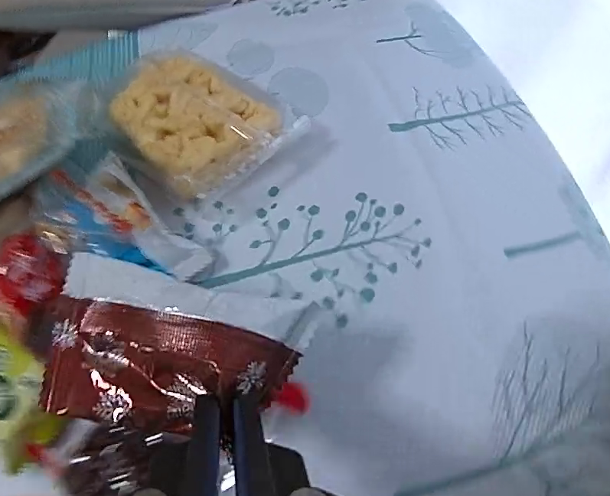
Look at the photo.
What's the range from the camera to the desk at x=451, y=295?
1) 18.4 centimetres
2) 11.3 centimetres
1)
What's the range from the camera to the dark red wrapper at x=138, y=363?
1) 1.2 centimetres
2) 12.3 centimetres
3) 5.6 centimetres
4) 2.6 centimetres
2)
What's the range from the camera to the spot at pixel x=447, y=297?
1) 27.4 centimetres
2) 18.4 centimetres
2)
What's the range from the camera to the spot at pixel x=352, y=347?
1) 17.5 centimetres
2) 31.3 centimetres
1)
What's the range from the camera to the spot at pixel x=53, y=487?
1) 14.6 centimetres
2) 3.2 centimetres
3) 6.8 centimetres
1)
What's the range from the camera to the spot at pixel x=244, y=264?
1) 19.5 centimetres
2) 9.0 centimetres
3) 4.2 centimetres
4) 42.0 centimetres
1)
